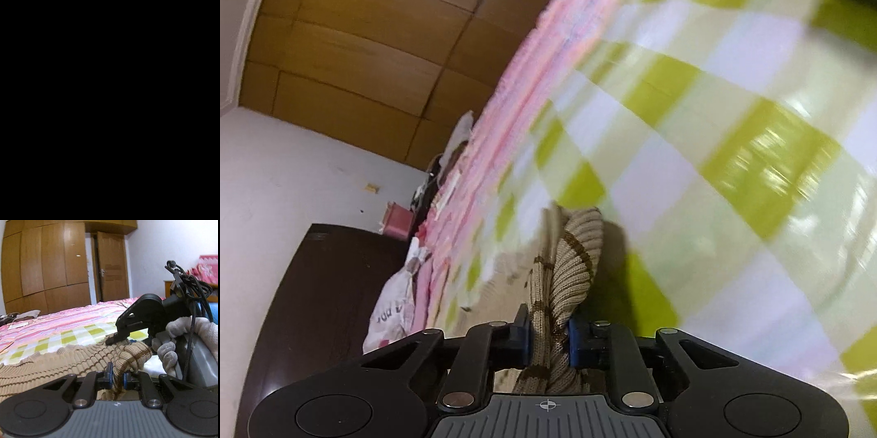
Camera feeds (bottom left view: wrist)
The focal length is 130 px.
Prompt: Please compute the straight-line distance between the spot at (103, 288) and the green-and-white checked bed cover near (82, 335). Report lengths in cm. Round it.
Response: Best guess: 246cm.

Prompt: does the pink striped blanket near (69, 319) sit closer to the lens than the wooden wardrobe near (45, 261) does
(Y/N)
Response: Y

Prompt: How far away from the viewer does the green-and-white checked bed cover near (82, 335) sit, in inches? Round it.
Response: 19in from the camera.

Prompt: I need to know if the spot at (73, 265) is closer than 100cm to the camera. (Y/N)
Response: N

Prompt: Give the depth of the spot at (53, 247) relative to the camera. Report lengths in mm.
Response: Depth: 1744mm.

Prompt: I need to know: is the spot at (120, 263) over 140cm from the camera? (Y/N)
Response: Y

